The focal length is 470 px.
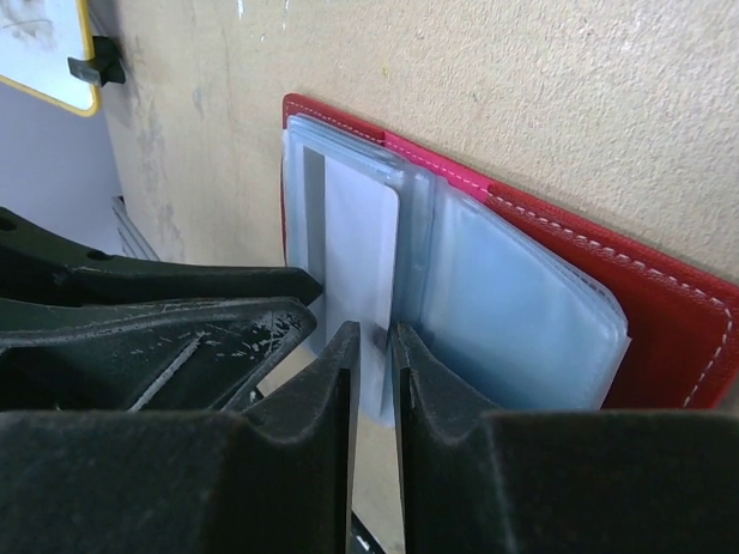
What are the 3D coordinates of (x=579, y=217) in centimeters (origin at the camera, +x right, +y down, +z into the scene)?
(4.3, -1.2, 9.6)

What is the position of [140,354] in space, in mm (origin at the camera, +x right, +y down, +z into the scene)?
(-71, 24, 146)

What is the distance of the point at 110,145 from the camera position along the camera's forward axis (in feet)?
1.935

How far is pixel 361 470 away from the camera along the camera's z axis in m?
0.219

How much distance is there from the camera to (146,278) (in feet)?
0.540

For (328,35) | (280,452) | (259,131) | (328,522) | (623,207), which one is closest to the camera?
(280,452)

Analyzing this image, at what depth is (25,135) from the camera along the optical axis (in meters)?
0.535

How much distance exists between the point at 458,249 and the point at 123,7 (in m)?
0.364

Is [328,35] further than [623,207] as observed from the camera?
Yes

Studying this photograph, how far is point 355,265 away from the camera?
0.495 feet

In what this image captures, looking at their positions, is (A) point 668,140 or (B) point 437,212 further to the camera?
(B) point 437,212

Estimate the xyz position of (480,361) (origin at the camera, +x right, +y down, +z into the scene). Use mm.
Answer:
(29, 22, 121)

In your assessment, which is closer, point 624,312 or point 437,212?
point 624,312

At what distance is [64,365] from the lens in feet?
0.474

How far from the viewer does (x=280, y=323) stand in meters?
0.147

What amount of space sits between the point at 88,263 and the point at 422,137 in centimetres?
12.4

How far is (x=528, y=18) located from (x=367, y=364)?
0.112m

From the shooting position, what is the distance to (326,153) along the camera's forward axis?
0.482 ft

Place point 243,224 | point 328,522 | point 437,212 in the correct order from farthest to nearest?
point 243,224 → point 437,212 → point 328,522

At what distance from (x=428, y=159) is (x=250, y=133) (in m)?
0.126

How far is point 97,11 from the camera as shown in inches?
16.76

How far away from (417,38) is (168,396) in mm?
131

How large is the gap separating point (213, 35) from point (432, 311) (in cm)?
18.4
